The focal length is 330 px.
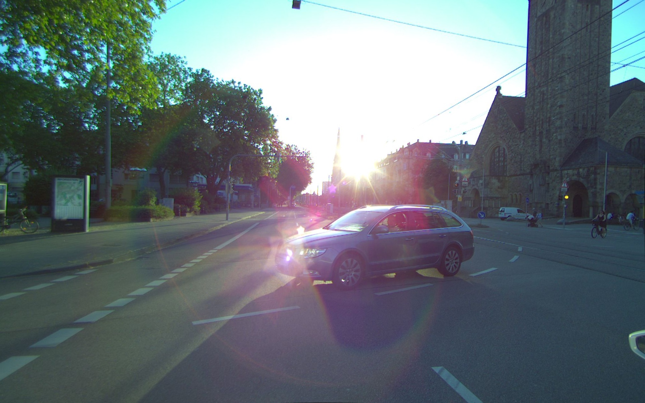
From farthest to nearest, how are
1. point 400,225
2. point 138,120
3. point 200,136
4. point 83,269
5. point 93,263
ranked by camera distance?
point 138,120, point 200,136, point 93,263, point 83,269, point 400,225

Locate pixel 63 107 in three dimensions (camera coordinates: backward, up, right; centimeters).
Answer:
(-4677, 1307, -3690)

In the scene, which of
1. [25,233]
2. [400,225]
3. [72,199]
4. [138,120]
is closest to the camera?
[400,225]

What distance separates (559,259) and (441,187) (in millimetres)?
65708

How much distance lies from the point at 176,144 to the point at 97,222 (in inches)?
1051

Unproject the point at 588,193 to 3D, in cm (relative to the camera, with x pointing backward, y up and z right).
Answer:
(-3970, 122, 3159)

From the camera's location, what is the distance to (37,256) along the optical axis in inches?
336

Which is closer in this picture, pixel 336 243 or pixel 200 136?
pixel 336 243

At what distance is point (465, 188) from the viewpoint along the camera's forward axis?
6041 centimetres

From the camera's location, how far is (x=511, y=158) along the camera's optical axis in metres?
53.4

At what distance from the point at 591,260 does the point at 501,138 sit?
173 feet

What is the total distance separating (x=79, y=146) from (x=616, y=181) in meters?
71.6

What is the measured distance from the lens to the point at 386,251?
20.8ft

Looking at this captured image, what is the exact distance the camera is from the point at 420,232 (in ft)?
22.7

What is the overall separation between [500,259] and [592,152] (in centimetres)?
4240

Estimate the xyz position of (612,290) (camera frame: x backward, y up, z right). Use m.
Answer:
(-6.15, -1.55, 5.34)

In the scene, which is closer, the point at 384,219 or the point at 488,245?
the point at 384,219

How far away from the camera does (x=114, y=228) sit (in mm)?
15364

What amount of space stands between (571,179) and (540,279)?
4649 cm

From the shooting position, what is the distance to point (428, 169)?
230 feet

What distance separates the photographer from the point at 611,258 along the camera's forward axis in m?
10.0

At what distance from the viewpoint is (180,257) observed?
9.29 metres

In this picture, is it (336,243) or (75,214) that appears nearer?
(336,243)
